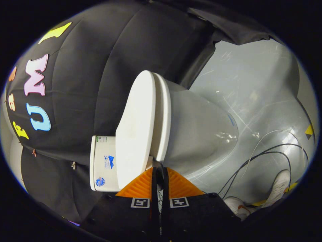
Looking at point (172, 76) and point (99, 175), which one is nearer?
point (99, 175)

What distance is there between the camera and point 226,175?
0.37 m

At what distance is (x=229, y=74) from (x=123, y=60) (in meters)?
0.61

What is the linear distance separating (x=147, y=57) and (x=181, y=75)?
278 millimetres

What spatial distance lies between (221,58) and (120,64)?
0.64 metres

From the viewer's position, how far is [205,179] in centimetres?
45.1

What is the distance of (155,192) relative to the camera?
0.257 feet

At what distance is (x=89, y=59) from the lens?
0.43 meters

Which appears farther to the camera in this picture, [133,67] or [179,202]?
[133,67]

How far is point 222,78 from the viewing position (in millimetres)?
524

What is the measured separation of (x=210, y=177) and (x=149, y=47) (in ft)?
2.82

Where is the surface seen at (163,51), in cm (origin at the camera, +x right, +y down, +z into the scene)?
(1.6, -47.8, 53.6)

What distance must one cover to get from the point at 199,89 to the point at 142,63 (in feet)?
1.33

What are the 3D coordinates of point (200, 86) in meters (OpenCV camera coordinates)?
(0.261, -0.262, 0.669)

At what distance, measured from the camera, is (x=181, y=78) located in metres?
0.71

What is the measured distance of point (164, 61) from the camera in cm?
58.8

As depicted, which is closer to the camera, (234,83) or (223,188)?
(223,188)

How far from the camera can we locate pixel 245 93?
0.40m

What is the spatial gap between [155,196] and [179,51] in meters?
0.77

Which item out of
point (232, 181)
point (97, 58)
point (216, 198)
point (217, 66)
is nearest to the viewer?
point (216, 198)

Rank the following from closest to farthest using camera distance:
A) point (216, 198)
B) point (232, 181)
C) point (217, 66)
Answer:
point (216, 198) → point (232, 181) → point (217, 66)

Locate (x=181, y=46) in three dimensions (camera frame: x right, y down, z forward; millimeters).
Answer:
(128, -541, 529)

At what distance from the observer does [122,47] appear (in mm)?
448
